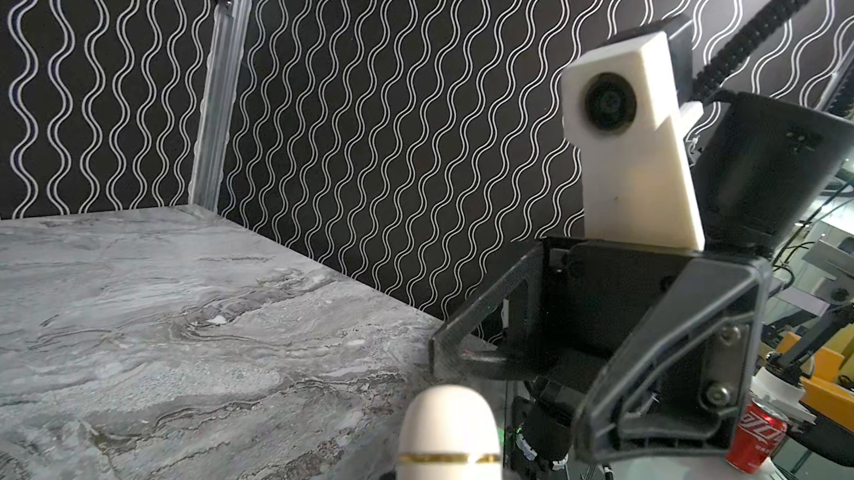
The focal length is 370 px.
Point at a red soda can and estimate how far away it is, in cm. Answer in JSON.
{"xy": [763, 424], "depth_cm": 63.0}
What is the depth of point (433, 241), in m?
0.749
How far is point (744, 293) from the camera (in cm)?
12.4
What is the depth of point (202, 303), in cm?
48.7
